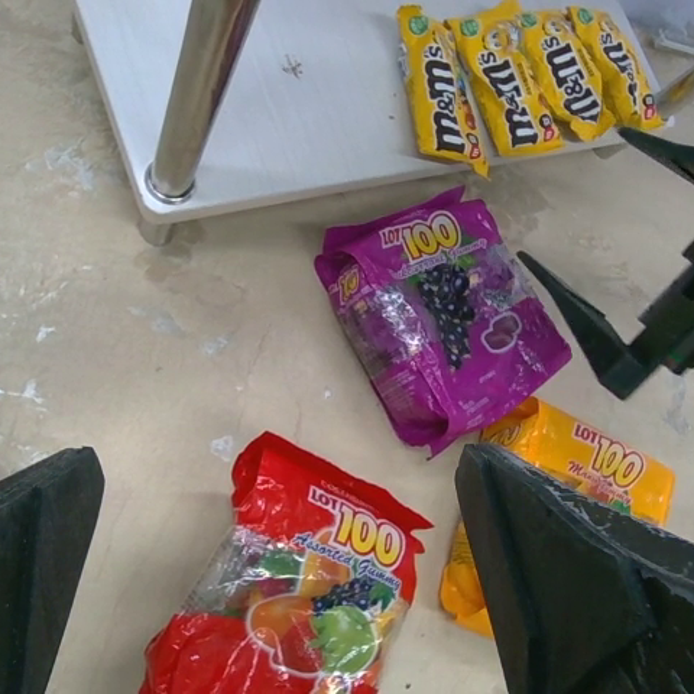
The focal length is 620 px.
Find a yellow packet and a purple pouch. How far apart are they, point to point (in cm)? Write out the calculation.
Yellow packet: pixel (443, 116), depth ≈ 42.7 cm
Purple pouch: pixel (456, 340), depth ≈ 44.0 cm
Difference in the image plane ≈ 15.5 cm
Depth difference = 44.0 − 42.7 = 1.3 cm
Straight-line distance = √(difference in the image plane² + depth difference²) = √(15.5² + 1.3²) = 15.6 cm
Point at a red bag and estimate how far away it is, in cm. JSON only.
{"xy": [289, 615], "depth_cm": 32.7}
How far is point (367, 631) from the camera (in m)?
0.337
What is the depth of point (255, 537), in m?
0.316
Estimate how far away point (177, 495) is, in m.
0.389
